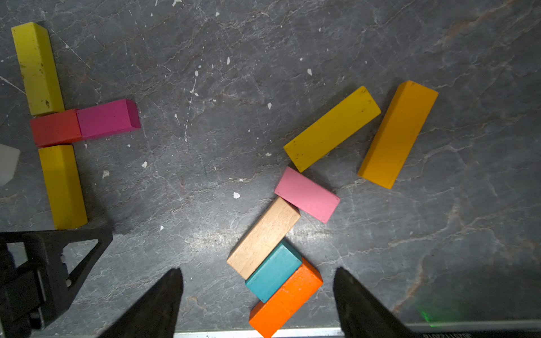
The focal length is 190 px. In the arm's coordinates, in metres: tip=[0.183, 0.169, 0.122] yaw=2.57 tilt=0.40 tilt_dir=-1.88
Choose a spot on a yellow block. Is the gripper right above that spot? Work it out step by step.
Yellow block: at (62, 188)
Spot straight below the gripper: (274, 214)
Offset right in the picture ~ -0.241 m
Offset up in the picture ~ 0.020 m
Picture right, in the arm's axes = (cos(yaw), sin(yaw)) = (cos(2.57), sin(2.57)) = (-0.841, 0.541)
Picture up, in the arm's axes = (-sin(yaw), cos(yaw)) = (-0.541, -0.841)
Move = offset right * picture right + offset up * picture up = -0.241 * (-0.841, 0.541) + 0.020 * (-0.541, -0.841) = (0.192, -0.147) m
New position = tip + move = (0.183, 0.169) + (0.192, -0.147) = (0.375, 0.022) m
Length of the move = sqrt(0.192**2 + (-0.147)**2) = 0.242 m
Lined up (within 0.02 m)? 0.242 >= 0.02, so no
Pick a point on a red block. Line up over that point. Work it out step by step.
Red block: at (55, 127)
Spot straight below the gripper: (274, 214)
Offset right in the picture ~ -0.241 m
Offset up in the picture ~ 0.083 m
Picture right, in the arm's axes = (cos(yaw), sin(yaw)) = (cos(2.57), sin(2.57)) = (-0.841, 0.541)
Picture up, in the arm's axes = (-sin(yaw), cos(yaw)) = (-0.541, -0.841)
Move = offset right * picture right + offset up * picture up = -0.241 * (-0.841, 0.541) + 0.083 * (-0.541, -0.841) = (0.158, -0.200) m
New position = tip + move = (0.183, 0.169) + (0.158, -0.200) = (0.341, -0.031) m
Length of the move = sqrt(0.158**2 + (-0.200)**2) = 0.255 m
Lined up before the move (within 0.02 m)? 0.255 >= 0.02, so no
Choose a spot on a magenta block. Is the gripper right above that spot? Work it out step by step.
Magenta block: at (107, 117)
Spot straight below the gripper: (274, 214)
Offset right in the picture ~ -0.178 m
Offset up in the picture ~ 0.092 m
Picture right, in the arm's axes = (cos(yaw), sin(yaw)) = (cos(2.57), sin(2.57)) = (-0.841, 0.541)
Picture up, in the arm's axes = (-sin(yaw), cos(yaw)) = (-0.541, -0.841)
Move = offset right * picture right + offset up * picture up = -0.178 * (-0.841, 0.541) + 0.092 * (-0.541, -0.841) = (0.100, -0.174) m
New position = tip + move = (0.183, 0.169) + (0.100, -0.174) = (0.283, -0.005) m
Length of the move = sqrt(0.100**2 + (-0.174)**2) = 0.201 m
Lined up (within 0.02 m)? 0.201 >= 0.02, so no
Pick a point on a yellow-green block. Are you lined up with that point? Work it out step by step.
Yellow-green block: at (37, 68)
Spot straight below the gripper: (274, 214)
Offset right in the picture ~ -0.258 m
Offset up in the picture ~ 0.142 m
Picture right, in the arm's axes = (cos(yaw), sin(yaw)) = (cos(2.57), sin(2.57)) = (-0.841, 0.541)
Picture up, in the arm's axes = (-sin(yaw), cos(yaw)) = (-0.541, -0.841)
Move = offset right * picture right + offset up * picture up = -0.258 * (-0.841, 0.541) + 0.142 * (-0.541, -0.841) = (0.140, -0.259) m
New position = tip + move = (0.183, 0.169) + (0.140, -0.259) = (0.323, -0.090) m
Length of the move = sqrt(0.140**2 + (-0.259)**2) = 0.294 m
Lined up (within 0.02 m)? 0.294 >= 0.02, so no
